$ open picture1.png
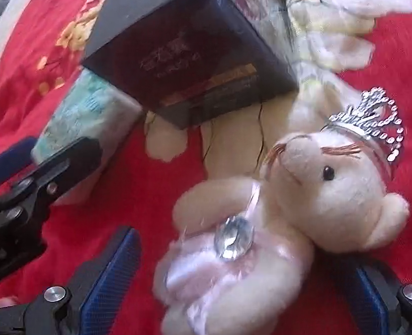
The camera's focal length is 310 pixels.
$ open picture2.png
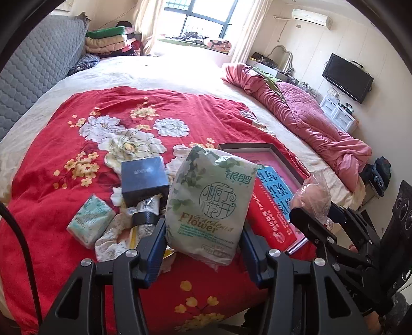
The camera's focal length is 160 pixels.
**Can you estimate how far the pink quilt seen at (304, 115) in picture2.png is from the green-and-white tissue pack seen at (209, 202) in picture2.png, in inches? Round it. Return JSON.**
{"result_in": 37}

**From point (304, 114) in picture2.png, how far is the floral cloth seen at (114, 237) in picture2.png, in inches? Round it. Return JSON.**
{"result_in": 40}

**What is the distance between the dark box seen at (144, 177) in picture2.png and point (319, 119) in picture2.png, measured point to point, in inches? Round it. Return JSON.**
{"result_in": 39}

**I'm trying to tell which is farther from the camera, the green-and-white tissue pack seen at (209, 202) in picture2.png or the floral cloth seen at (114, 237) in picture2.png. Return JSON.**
{"result": "floral cloth"}

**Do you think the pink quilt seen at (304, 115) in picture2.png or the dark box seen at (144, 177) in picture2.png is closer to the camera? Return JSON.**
{"result": "dark box"}

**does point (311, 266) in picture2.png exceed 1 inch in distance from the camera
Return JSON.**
{"result": true}

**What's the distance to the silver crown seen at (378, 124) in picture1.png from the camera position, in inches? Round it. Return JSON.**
{"result_in": 3}

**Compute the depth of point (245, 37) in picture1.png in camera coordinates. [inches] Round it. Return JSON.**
{"result_in": 4}

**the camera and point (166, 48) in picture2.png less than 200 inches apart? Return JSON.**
{"result": true}

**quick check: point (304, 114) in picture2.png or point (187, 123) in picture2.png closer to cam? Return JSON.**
{"result": "point (187, 123) in picture2.png"}

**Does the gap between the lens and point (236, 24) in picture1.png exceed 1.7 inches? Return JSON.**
{"result": true}

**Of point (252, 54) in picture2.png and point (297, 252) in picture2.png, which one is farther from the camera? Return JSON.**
{"result": "point (252, 54) in picture2.png"}

